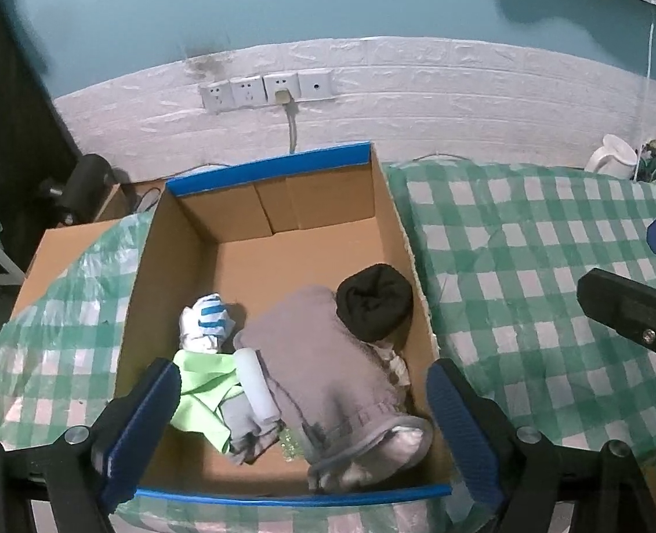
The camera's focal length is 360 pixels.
### Which is the more distant of the spot at pixel (113, 119) and the spot at pixel (159, 234)?
The spot at pixel (113, 119)

### Is the spot at pixel (153, 170) nearer the camera than the spot at pixel (91, 210), or is it the reverse?
The spot at pixel (91, 210)

### How much extra distance from the camera does the spot at pixel (281, 136) have compared with the spot at pixel (386, 330)? Measure in centimeters.
67.2 centimeters

### Along the viewing direction, how far away is the spot at pixel (245, 507)? Measure in centimeters.
25.2 centimeters

